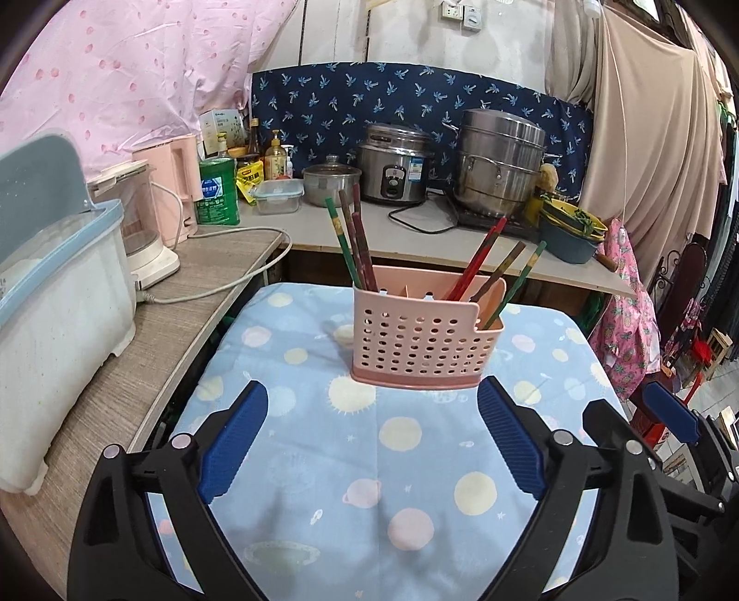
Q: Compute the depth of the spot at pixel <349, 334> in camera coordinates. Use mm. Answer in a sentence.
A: Seen from the camera, the spot at pixel <349, 334> lies at a depth of 449 mm.
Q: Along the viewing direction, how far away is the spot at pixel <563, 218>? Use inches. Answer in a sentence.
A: Measured from the camera, the spot at pixel <563, 218> is 25.6 in away.
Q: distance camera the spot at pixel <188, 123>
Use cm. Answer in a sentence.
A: The distance from the camera to the spot at pixel <188, 123> is 64.5 cm.
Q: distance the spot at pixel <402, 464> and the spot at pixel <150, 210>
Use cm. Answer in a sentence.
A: From the spot at pixel <402, 464> to the spot at pixel <150, 210> it is 61.7 cm.
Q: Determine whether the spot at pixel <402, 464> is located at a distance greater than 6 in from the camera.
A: Yes
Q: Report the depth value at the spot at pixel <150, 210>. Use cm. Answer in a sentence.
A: Measured from the camera, the spot at pixel <150, 210> is 42.3 cm away.
